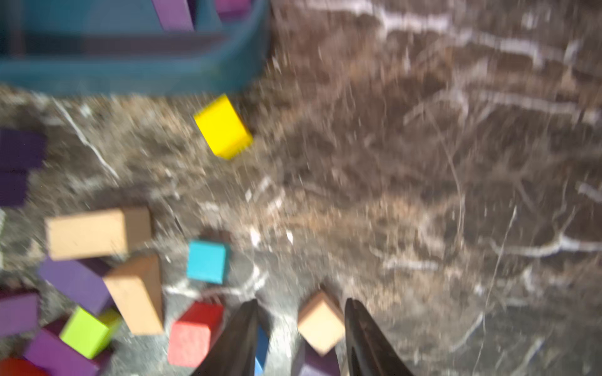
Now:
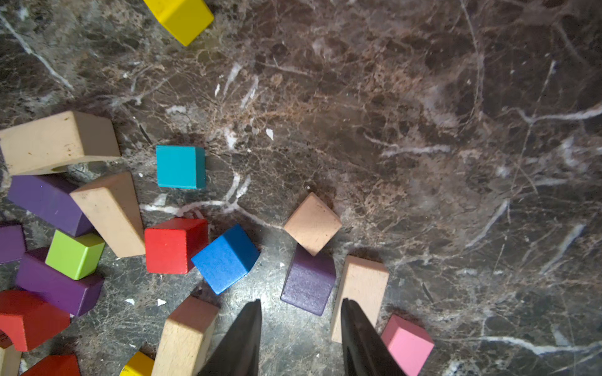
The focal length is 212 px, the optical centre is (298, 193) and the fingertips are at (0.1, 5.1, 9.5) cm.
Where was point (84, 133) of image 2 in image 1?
[129, 229]
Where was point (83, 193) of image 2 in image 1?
[116, 279]
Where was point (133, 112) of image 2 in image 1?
[171, 205]
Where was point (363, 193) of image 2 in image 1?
[365, 297]
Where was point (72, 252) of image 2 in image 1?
[92, 331]
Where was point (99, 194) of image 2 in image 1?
[131, 282]
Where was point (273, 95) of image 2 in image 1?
[296, 207]
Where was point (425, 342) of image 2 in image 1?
out of view
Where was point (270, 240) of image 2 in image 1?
[280, 329]
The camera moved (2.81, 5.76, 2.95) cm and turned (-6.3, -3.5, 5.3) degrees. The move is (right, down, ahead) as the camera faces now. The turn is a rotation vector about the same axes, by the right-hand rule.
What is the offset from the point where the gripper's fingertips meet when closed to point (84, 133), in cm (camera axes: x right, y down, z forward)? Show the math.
In image 1: (129, 229)
Lens distortion: small
Corrected for the turn = (129, 229) rotated by (6.3, 3.5, -5.3) degrees = (154, 218)
Disparity in y = 218 - 133 = 85 px
Pixels from centre = 218 - 193 = 25 px
Depth = (focal length * move down - pixels from centre * move ahead) / disparity = (212 * 5.76 - 25 * 2.95) / 85 = (1221.12 - 73.75) / 85 = 1147.37 / 85 = 13.5 cm
Right of the camera: about -13.7 cm
Down from the camera: about -3.6 cm
Offset = (right, down, depth) - fingertips = (-13.7, -3.6, 13.5) - (0.1, 5.1, 9.5) = (-13.8, -8.7, 4.0) cm
Is that point where the fingertips would close? no
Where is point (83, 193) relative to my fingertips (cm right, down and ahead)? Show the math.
In image 1: (116, 279)
Lens distortion: small, but non-square pixels can throw off triangulation
Depth by eye: about 15.0 cm
Right of the camera = (x - centre x) * depth / focal length = (83 - 298) * 15.0 / 212 = -15.2 cm
Down from the camera = (y - centre y) * depth / focal length = (193 - 193) * 15.0 / 212 = 0.0 cm
Offset = (right, down, depth) - fingertips = (-15.2, 0.0, 15.0) - (0.1, 5.1, 9.5) = (-15.3, -5.1, 5.5) cm
Is that point where the fingertips would close? no
